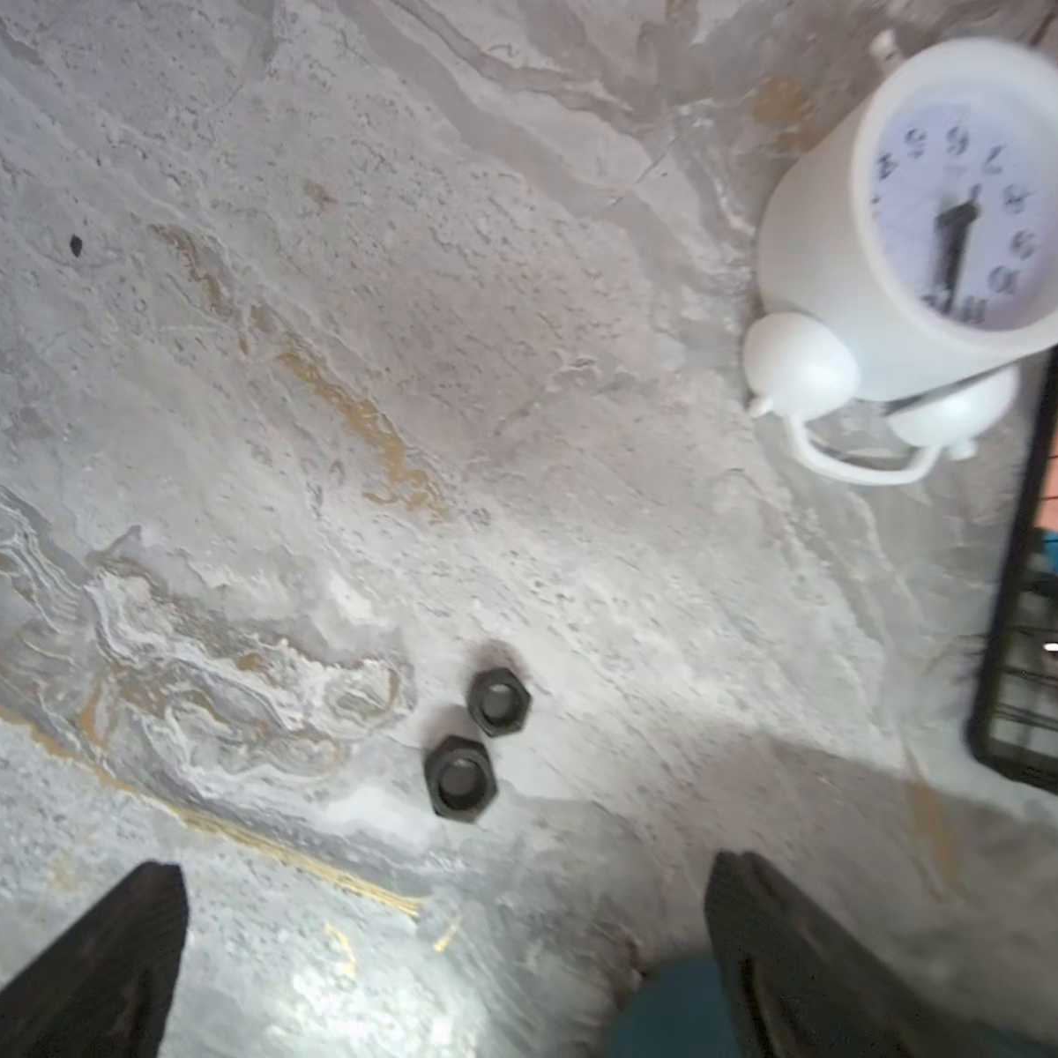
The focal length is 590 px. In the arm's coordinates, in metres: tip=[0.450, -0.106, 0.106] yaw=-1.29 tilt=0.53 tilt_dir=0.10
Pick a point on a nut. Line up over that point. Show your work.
Nut: pixel (459, 765)
Spot straight below the gripper: (417, 728)
Offset right in the image ≈ 0.014 m
Offset up in the image ≈ -0.010 m
Image right, in the arm's axes = (cos(yaw), sin(yaw)) = (cos(-1.29), sin(-1.29)) = (0.277, -0.961)
Image up, in the arm's axes = (-sin(yaw), cos(yaw)) = (0.961, 0.277)
Move = offset right × image right + offset up × image up = 0.014 × (0.277, -0.961) + (-0.010) × (0.961, 0.277) = (-0.006, -0.016) m
New position = tip + move = (0.450, -0.106) + (-0.006, -0.016) = (0.444, -0.122) m
Distance to move = √((-0.006)² + (-0.016)²) = 0.017 m
Lined up to begin with (within 0.02 m)? 0.017 < 0.02, so yes
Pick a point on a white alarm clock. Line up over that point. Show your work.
White alarm clock: pixel (942, 236)
Spot straight below the gripper: (417, 728)
Offset right in the image ≈ 0.154 m
Offset up in the image ≈ 0.138 m
Image right, in the arm's axes = (cos(yaw), sin(yaw)) = (cos(-1.29), sin(-1.29)) = (0.277, -0.961)
Image up, in the arm's axes = (-sin(yaw), cos(yaw)) = (0.961, 0.277)
Move = offset right × image right + offset up × image up = 0.154 × (0.277, -0.961) + 0.138 × (0.961, 0.277) = (0.175, -0.110) m
New position = tip + move = (0.450, -0.106) + (0.175, -0.110) = (0.625, -0.216) m
Distance to move = √(0.175² + (-0.110)²) = 0.207 m
Lined up to begin with (within 0.02 m)? 0.207 ≥ 0.02, so no
